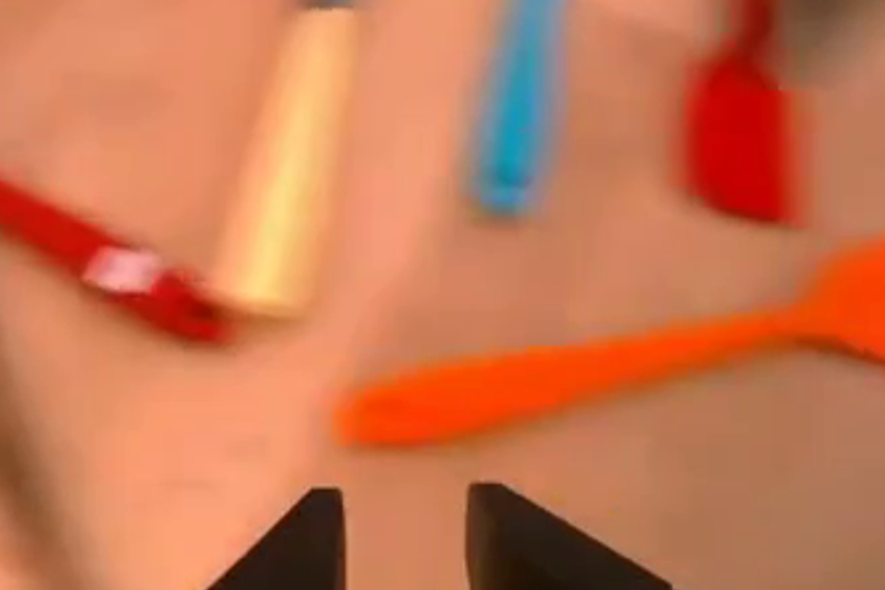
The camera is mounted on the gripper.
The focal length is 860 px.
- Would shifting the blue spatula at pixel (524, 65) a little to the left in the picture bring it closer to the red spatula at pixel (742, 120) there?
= no
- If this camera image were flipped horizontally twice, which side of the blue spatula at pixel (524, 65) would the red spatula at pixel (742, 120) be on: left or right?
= right
